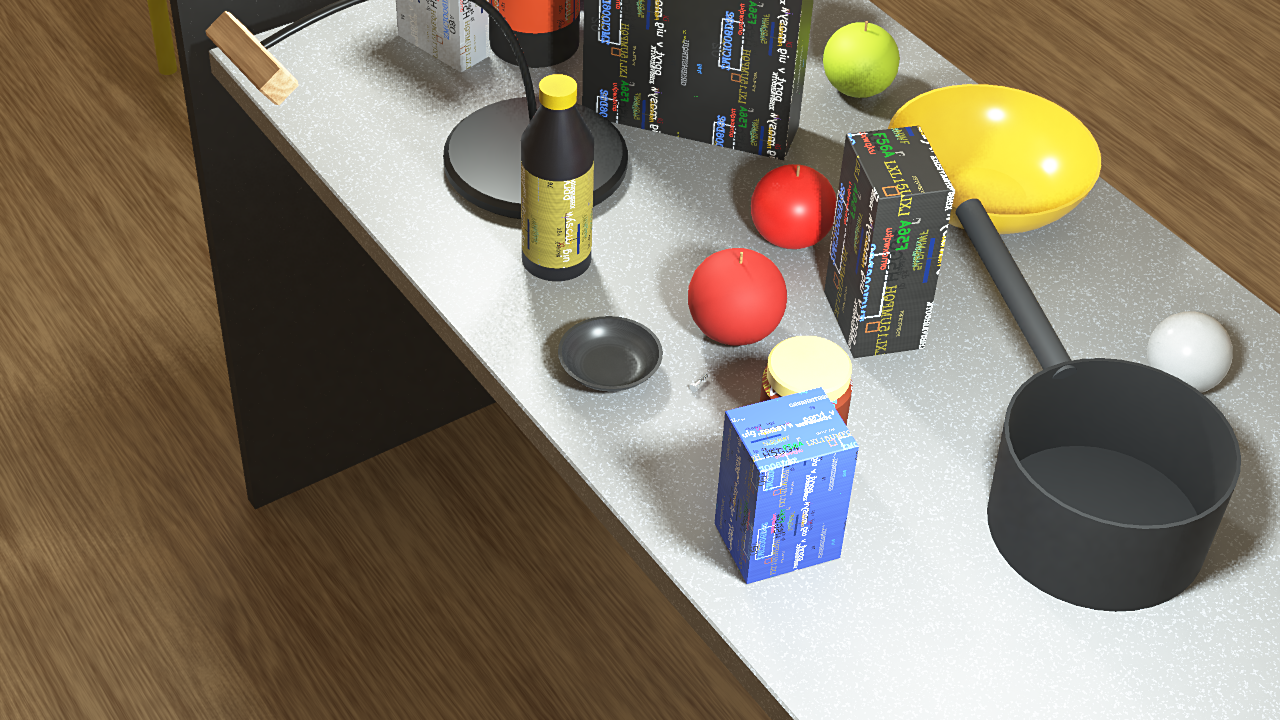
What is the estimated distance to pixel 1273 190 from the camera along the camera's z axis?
2.896 meters

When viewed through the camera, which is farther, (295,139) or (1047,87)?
(1047,87)

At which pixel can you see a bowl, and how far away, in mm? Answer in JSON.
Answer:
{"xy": [1006, 152], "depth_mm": 1781}

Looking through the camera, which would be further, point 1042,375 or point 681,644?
point 681,644

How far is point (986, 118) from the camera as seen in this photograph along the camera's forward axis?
178.6cm

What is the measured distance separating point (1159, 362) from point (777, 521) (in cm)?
37.6

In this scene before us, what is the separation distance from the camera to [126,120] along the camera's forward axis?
114.81 inches

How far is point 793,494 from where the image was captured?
136.5cm

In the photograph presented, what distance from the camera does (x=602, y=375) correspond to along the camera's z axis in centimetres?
156.4

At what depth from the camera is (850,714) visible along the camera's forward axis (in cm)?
134.0

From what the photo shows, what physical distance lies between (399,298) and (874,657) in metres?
1.062

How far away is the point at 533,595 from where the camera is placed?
90.34 inches

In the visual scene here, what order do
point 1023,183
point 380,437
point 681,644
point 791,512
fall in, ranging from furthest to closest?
point 380,437, point 681,644, point 1023,183, point 791,512

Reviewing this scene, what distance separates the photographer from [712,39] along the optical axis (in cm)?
171.2

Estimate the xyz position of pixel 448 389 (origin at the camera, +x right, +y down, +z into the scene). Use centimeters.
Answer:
(-24.2, 3.7, 244.9)

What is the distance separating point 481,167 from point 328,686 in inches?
29.21

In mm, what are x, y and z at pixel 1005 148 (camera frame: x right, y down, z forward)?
(335, -194, 1782)

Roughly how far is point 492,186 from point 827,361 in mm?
407
